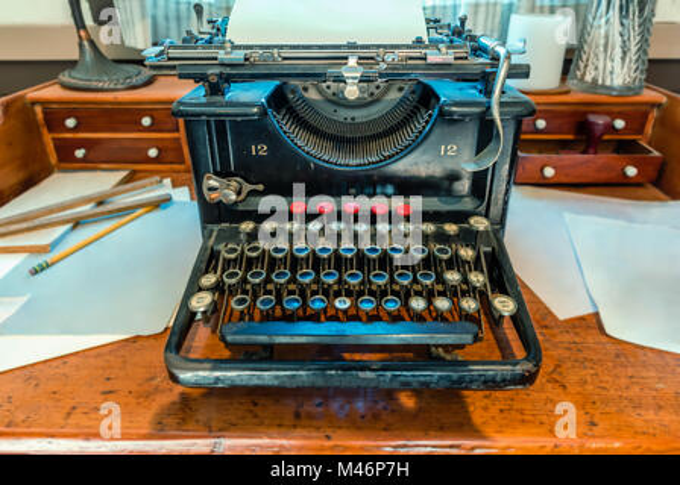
Query: Camera-to-space bar range?
Result: roughly 0.467m
Query: Which of the typewriter key lever seen at (226,190) and the drawer front seen at (588,168) is at the front, depth-wise?
Result: the typewriter key lever
Query: Can you tell how far the typewriter keyboard is from the camera?
Result: roughly 0.527m
Query: Estimate the camera's range to the antique typewriter.
Result: roughly 0.551m
Query: Depth of the point at (123,108) from the viewer?
Result: roughly 0.745m
Query: Which one's further back, the point at (566,109) or the point at (202,106)?
Result: the point at (566,109)
